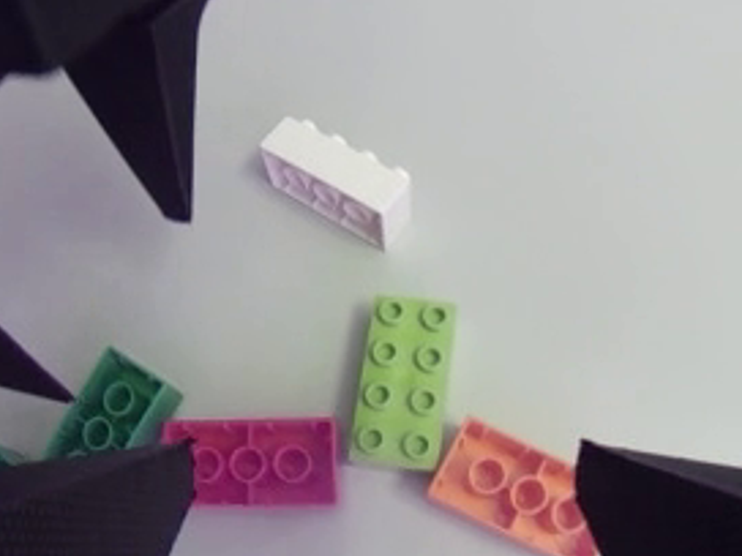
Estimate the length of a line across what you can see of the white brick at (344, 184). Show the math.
Physical size: about 6.8 cm
Edge pixels: (263, 142), (408, 218)
Size in the image = sqrt((408 - 263)^2 + (218 - 142)^2) = 164 px
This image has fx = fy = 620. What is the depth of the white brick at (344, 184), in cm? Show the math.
Distance from the camera = focal length * physical size / size in the image = 620 * 6.8 / 164 = 25.7 cm
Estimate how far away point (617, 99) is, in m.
0.29
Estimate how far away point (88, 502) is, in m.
0.07
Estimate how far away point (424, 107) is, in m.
0.29
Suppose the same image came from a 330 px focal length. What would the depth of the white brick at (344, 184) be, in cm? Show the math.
Distance from the camera = focal length * physical size / size in the image = 330 * 6.8 / 164 = 13.7 cm
